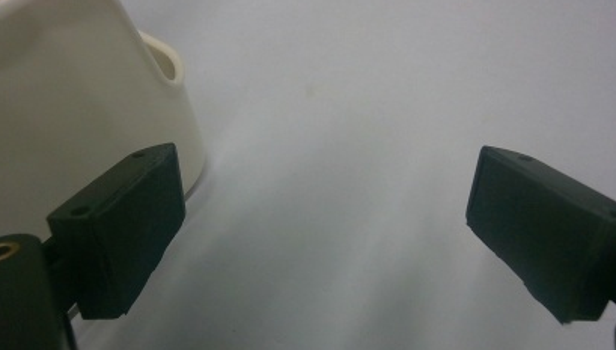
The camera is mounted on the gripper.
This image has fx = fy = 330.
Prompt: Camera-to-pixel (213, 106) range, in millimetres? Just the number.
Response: 170

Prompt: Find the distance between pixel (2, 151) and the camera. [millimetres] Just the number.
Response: 69

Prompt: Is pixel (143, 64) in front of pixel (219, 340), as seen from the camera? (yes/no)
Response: Yes.

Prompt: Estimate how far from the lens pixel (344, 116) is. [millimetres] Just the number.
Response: 163

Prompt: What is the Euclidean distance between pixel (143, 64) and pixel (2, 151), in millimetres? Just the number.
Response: 38

